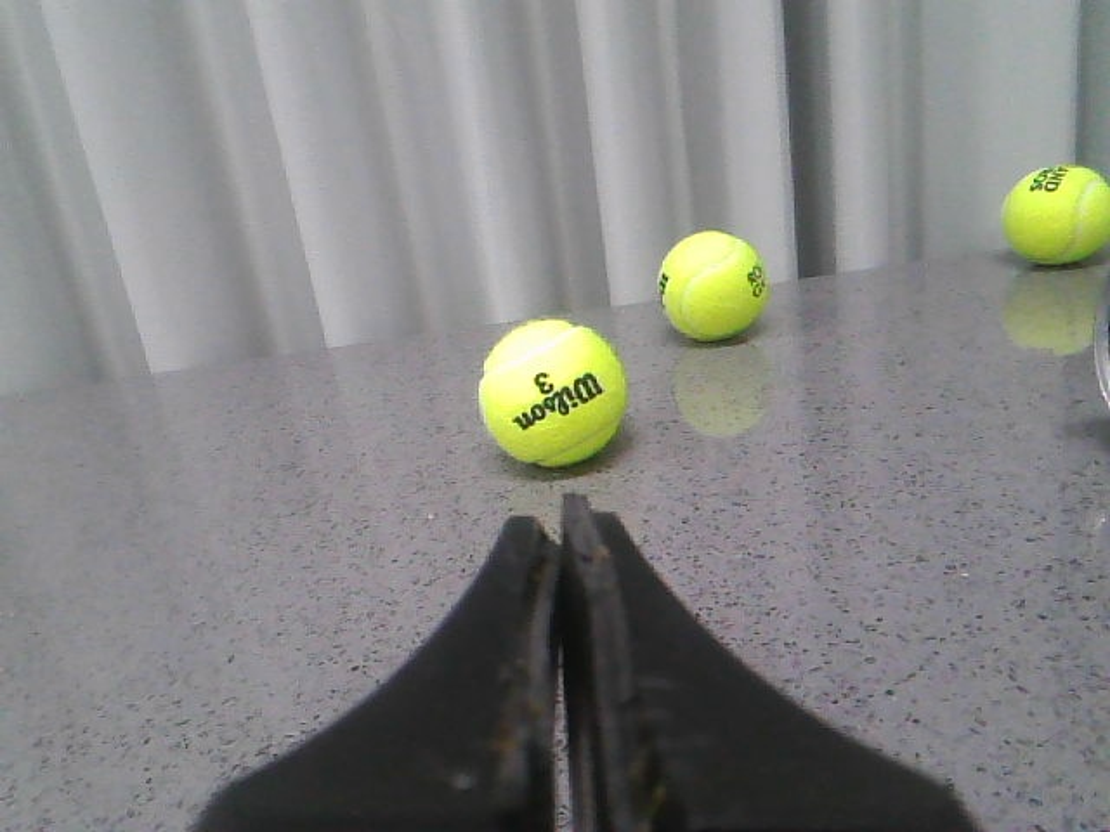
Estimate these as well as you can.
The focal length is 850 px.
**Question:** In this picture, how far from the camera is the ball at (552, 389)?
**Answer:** 36.6 centimetres

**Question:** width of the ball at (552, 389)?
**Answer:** 6.6 centimetres

